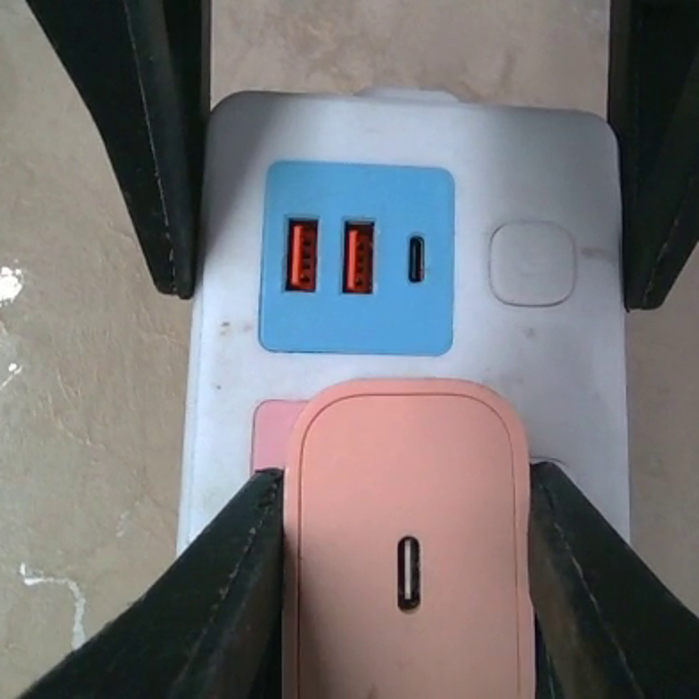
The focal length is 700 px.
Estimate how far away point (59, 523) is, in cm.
19.2
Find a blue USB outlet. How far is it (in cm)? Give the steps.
Position in the image: (357, 275)
Edges: (355, 354), (361, 165)
Apparent size = √((361 − 355)² + (354 − 165)²) = 189 px
Real size ≈ 3.4 cm
Depth = focal length × real size ÷ apparent size = 700 × 3.4 ÷ 189 = 12.6 cm
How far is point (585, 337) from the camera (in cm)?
12.4
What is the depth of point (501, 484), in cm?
8.1
